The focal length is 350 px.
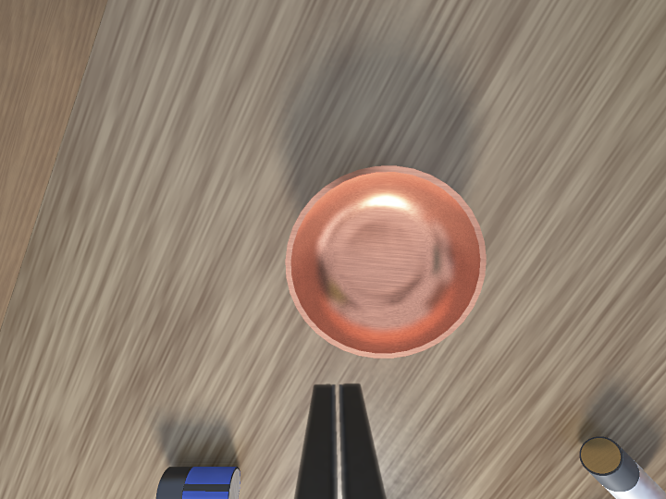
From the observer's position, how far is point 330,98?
19.7 cm

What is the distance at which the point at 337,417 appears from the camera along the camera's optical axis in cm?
24.2

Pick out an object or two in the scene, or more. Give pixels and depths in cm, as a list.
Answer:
- battery (200,482): 23.5 cm
- bowl (386,261): 21.2 cm

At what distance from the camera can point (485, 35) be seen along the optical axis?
186mm

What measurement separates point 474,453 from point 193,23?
32.6cm

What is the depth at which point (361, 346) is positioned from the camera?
0.199 m

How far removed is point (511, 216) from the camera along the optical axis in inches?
8.13

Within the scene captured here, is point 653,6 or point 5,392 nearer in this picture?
point 653,6

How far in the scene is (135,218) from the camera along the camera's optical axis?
217mm

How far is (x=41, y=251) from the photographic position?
0.736 ft

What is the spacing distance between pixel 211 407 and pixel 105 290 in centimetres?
10.8

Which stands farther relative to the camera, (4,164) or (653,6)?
(4,164)

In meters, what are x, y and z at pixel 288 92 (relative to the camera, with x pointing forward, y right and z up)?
(0.197, -0.026, 0.089)

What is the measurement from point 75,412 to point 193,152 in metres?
0.209

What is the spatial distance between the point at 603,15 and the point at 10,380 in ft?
1.430

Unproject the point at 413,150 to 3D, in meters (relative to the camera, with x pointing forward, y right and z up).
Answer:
(0.201, 0.047, 0.058)

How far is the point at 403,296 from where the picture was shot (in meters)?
0.215

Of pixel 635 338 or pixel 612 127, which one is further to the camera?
pixel 635 338
